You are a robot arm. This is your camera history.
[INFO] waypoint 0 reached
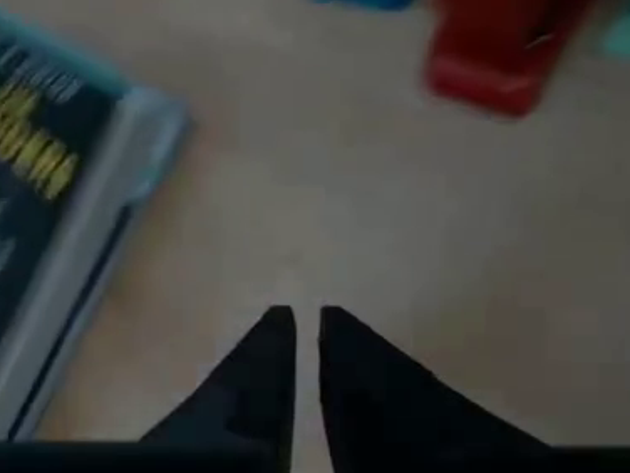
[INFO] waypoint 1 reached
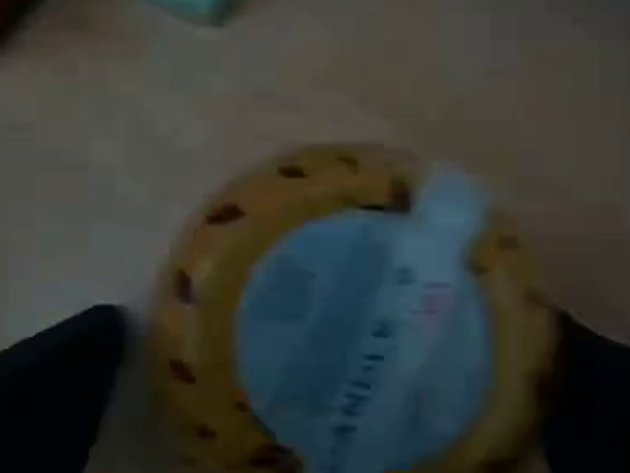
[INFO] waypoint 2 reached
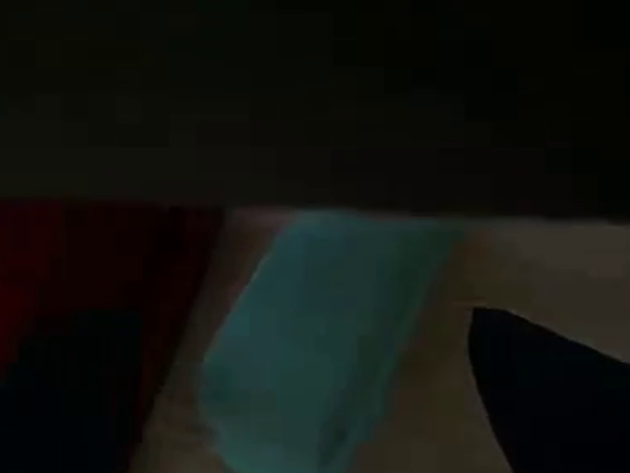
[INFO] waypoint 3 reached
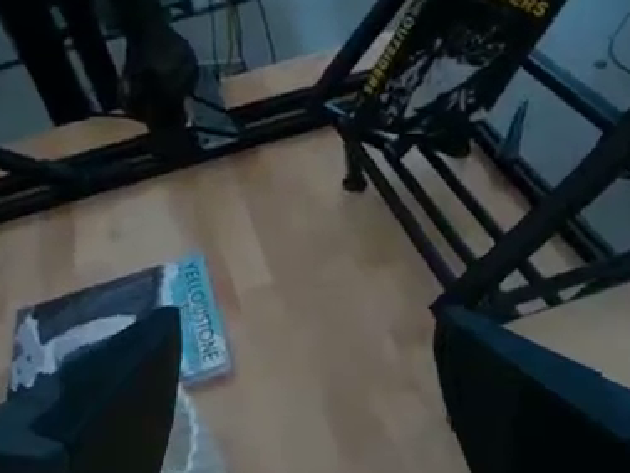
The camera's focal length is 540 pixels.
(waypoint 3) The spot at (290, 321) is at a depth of 55cm.
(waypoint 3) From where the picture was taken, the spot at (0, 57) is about 250cm away.
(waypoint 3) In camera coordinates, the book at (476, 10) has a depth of 49cm.
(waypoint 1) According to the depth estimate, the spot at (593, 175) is 12cm from the camera.
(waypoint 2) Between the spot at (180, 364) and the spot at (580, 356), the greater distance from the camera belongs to the spot at (180, 364).
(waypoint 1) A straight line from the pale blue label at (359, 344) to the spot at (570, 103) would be 8cm long.
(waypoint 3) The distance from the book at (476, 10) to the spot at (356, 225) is 25cm.
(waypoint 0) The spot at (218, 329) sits 23cm from the camera.
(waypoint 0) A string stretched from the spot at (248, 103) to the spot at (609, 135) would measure 13cm.
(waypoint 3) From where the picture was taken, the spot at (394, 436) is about 47cm away.
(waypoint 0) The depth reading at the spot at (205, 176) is 24cm.
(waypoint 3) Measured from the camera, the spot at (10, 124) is 211cm away.
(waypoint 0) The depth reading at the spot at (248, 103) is 24cm.
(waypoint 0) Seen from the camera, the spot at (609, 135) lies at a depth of 19cm.
